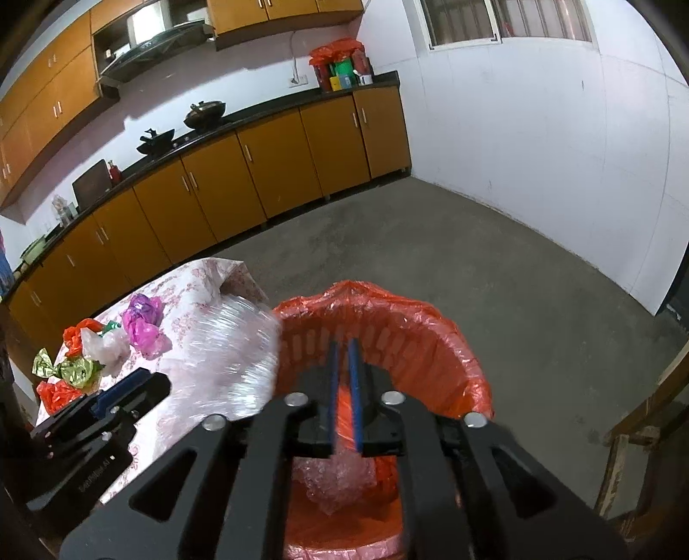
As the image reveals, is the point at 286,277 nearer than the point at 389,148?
Yes

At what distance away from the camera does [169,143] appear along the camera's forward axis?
138.4cm

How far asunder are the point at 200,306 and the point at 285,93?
2.09 metres

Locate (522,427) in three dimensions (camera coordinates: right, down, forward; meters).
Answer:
(0.473, 0.392, 0.508)

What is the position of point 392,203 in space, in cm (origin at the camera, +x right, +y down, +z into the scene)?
(30.7, -49.6, 165.7)

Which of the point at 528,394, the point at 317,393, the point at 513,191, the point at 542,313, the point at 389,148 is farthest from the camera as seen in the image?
the point at 389,148

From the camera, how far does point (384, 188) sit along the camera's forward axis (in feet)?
6.15

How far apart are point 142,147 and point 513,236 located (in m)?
2.34

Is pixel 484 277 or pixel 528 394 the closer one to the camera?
pixel 528 394

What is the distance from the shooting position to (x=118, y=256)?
1346 mm

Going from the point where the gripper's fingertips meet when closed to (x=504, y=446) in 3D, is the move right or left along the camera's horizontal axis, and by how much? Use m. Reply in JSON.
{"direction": "right", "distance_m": 0.042}

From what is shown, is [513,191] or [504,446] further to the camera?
[513,191]

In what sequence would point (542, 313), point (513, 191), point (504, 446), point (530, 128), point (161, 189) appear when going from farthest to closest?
point (161, 189), point (513, 191), point (530, 128), point (542, 313), point (504, 446)

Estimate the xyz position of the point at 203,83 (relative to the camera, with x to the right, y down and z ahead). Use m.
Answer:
(-1.101, -1.535, 1.429)

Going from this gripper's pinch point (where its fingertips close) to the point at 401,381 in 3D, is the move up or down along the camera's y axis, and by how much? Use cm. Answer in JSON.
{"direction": "down", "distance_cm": 9.5}

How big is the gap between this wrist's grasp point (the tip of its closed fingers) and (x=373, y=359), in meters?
0.23

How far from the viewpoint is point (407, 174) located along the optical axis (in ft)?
6.51

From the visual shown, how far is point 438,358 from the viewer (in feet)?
0.82

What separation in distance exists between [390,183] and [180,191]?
4.963 ft

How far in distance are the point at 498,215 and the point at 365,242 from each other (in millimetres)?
787

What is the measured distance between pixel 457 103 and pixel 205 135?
149.8 centimetres

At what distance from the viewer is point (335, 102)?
4.783 feet

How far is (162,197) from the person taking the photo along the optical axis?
4.371 ft

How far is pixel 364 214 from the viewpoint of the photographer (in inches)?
63.65

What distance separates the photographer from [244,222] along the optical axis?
1.67 m

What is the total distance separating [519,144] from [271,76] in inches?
73.34

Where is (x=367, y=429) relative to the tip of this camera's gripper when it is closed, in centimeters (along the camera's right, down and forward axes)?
(0.5, 0.7, -6.2)
